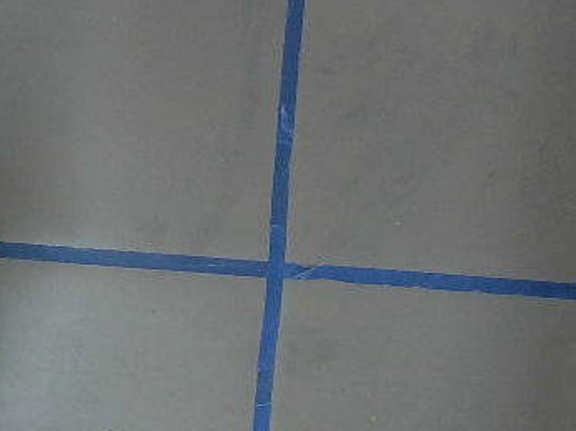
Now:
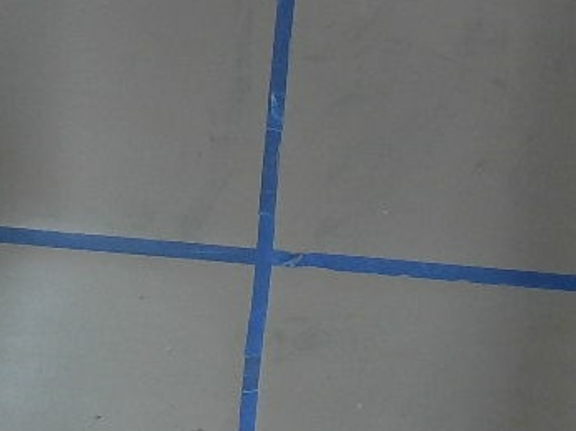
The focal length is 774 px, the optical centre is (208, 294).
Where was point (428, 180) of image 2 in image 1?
[440, 191]
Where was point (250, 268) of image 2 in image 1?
[262, 281]
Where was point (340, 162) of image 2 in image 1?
[351, 174]
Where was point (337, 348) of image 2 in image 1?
[350, 361]
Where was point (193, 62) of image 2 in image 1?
[203, 76]
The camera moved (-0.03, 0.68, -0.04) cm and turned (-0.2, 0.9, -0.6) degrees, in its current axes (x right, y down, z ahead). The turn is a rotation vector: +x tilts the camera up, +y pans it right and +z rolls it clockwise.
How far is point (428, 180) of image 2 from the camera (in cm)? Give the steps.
Same point in image 1: (440, 191)
Lens distortion: small
Without the rotation = (440, 191) rotated by (0.2, -0.9, 0.6) degrees = (428, 191)
Disparity in y = 191 - 180 = 11 px
Pixels from centre = 191 - 294 = -103 px
Depth = (focal length * move down - pixels from centre * move ahead) / disparity = (774 * 0.68 - (-103) * (-0.04)) / 11 = (526.32 - 4.12) / 11 = 522.2 / 11 = 47.5 cm
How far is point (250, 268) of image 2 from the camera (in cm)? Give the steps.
Same point in image 1: (262, 281)
Lens distortion: small
Without the rotation = (262, 281) rotated by (0.2, -0.9, 0.6) degrees = (250, 279)
Disparity in y = 279 - 268 = 11 px
Pixels from centre = 279 - 294 = -15 px
Depth = (focal length * move down - pixels from centre * move ahead) / disparity = (774 * 0.68 - (-15) * (-0.04)) / 11 = (526.32 - 0.6) / 11 = 525.72 / 11 = 47.8 cm
